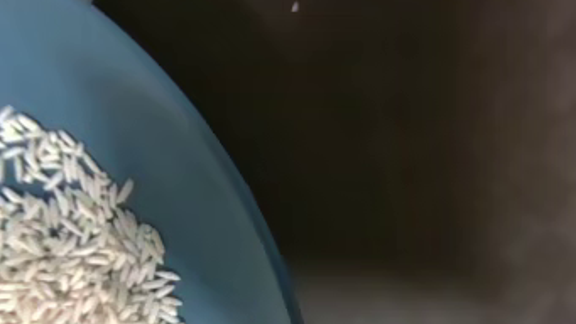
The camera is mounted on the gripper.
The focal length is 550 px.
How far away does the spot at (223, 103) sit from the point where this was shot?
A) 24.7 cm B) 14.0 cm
B) 14.0 cm
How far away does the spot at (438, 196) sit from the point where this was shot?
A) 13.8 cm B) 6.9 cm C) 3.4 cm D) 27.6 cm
A) 13.8 cm
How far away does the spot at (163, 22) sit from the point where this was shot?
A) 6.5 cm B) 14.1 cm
B) 14.1 cm
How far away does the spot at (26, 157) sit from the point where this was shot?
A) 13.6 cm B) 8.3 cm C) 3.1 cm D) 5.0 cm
A) 13.6 cm
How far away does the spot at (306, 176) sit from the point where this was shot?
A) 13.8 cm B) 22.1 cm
A) 13.8 cm
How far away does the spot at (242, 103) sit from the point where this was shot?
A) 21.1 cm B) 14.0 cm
B) 14.0 cm
